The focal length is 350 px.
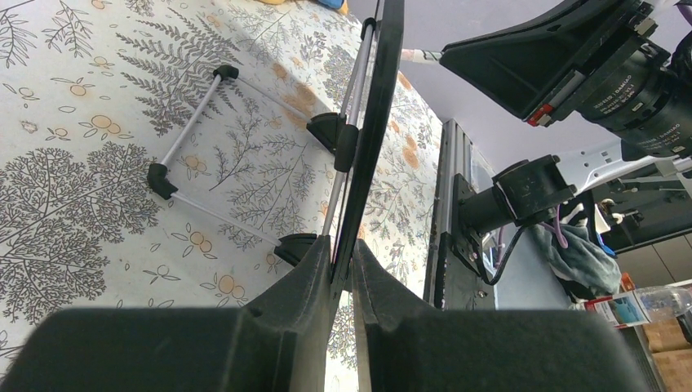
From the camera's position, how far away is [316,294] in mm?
86

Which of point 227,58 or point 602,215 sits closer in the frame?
point 227,58

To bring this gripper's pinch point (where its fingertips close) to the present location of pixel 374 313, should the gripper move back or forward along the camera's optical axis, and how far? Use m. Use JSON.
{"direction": "back", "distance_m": 0.077}

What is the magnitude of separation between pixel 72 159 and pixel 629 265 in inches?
224.60

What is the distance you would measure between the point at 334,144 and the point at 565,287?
0.73 meters

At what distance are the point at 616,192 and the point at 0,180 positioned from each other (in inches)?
64.21

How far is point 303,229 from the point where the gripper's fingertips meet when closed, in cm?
16.4

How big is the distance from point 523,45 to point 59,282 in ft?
1.07

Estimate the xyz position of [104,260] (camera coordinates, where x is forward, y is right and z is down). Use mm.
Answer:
(190, -133, 33)

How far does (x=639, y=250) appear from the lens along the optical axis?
4319 millimetres

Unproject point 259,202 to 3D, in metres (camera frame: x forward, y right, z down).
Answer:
(0.286, -0.072, 0.003)

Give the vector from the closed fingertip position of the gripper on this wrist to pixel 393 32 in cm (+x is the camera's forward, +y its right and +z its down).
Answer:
(-5.5, 1.5, -6.4)

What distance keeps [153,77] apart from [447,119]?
0.64 metres

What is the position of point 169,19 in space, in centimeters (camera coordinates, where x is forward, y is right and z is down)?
(30.7, -15.8, -16.0)

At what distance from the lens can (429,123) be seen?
675mm

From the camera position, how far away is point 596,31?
0.774ft

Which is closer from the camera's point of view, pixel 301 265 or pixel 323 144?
pixel 301 265

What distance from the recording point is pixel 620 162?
0.46 metres

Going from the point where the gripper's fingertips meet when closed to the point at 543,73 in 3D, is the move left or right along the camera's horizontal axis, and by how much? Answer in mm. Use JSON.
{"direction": "right", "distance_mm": 150}

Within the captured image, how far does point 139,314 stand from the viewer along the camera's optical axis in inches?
1.30

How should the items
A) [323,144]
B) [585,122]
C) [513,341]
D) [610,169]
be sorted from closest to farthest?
1. [513,341]
2. [323,144]
3. [610,169]
4. [585,122]

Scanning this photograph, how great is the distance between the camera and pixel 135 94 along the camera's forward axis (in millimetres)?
249

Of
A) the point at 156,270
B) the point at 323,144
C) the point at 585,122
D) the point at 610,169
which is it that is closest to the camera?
the point at 156,270

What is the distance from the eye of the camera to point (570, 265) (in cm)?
78.7

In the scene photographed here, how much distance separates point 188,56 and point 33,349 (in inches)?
12.79

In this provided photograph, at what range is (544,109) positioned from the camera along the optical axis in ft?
0.89

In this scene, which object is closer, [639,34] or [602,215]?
[639,34]
